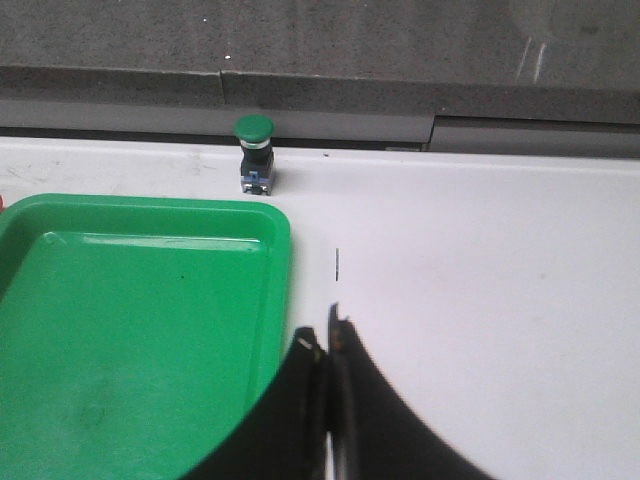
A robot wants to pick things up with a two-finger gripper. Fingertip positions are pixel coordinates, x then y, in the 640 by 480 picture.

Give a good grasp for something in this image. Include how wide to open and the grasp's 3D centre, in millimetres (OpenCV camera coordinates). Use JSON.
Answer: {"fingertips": [[227, 147], [284, 154]], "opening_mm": 58, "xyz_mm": [-60, -77, 490]}

